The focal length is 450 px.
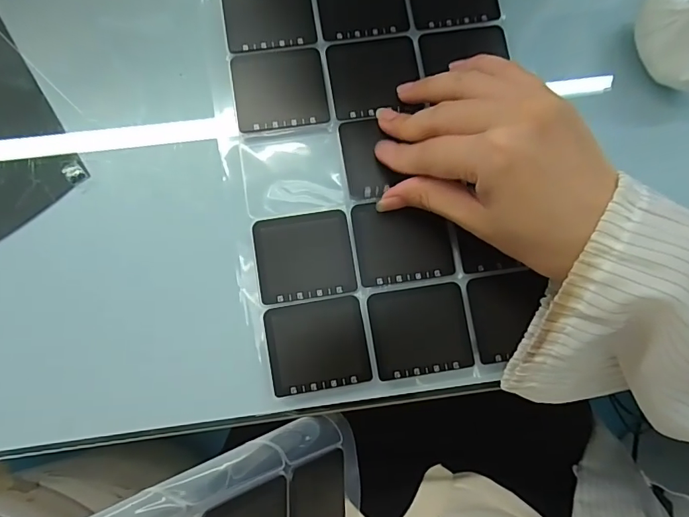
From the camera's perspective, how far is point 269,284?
0.856ft

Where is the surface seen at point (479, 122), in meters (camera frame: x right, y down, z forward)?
(0.063, -0.063, 0.216)

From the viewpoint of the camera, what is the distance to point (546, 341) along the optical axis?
21.9 cm

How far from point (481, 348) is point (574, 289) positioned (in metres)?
0.071

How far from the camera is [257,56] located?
286 millimetres

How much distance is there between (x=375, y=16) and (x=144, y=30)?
0.794 feet

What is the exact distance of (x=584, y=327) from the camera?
20.7 centimetres

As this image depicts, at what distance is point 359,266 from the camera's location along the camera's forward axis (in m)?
0.266

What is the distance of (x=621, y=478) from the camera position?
0.377 m

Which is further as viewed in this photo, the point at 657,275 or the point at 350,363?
the point at 350,363

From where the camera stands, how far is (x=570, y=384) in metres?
0.239

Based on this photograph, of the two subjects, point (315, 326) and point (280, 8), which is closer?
point (315, 326)

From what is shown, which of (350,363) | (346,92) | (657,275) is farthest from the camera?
(346,92)

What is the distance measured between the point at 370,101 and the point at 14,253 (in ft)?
0.758

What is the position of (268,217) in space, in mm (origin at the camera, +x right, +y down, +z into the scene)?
(-45, -24, 269)

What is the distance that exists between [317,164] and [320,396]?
135 millimetres

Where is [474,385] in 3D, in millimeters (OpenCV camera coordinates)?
(74, 73, 257)

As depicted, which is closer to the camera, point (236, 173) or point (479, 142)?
point (479, 142)

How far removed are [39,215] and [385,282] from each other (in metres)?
0.205

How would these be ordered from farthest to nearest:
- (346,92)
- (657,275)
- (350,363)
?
(346,92) → (350,363) → (657,275)

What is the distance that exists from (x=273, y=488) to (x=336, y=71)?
0.236m

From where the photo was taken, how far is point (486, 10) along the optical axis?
0.978 feet

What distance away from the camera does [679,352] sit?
0.196 metres
